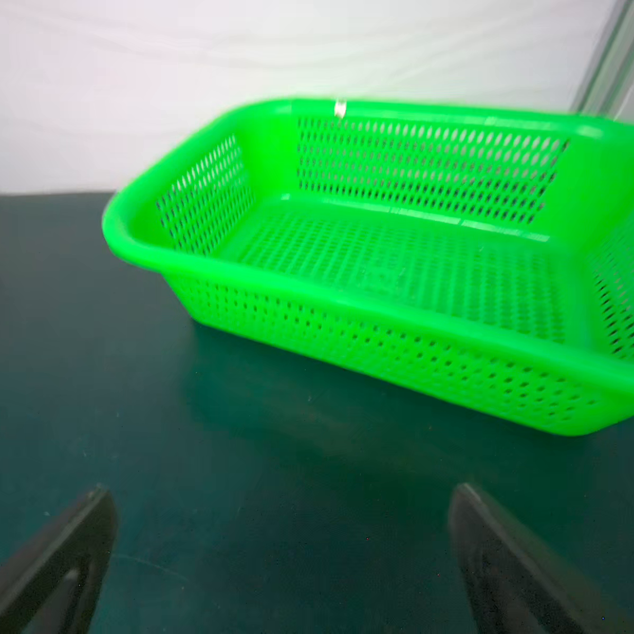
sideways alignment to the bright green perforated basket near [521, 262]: Right: 8.9 inches.
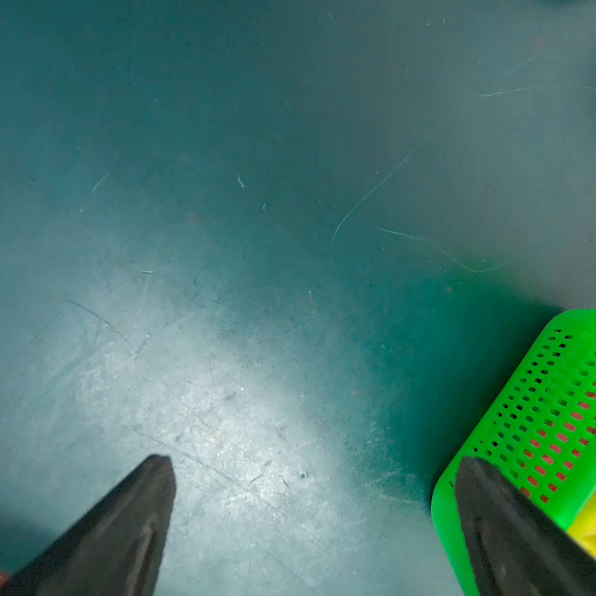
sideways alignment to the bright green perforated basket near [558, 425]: Right: 5.5 inches.
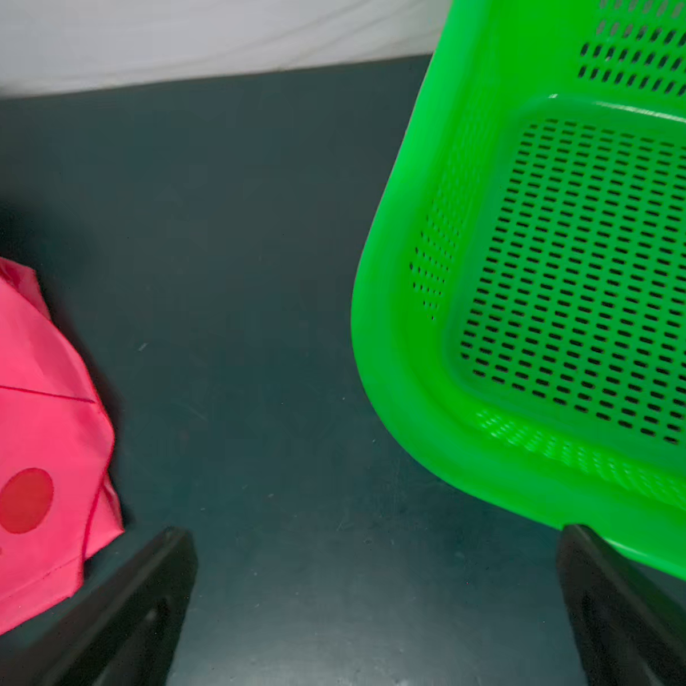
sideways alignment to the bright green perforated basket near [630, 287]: Right: 6.3 inches.
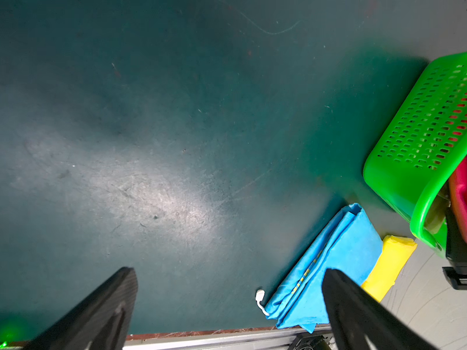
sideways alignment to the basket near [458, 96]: Right: 10.5 inches.
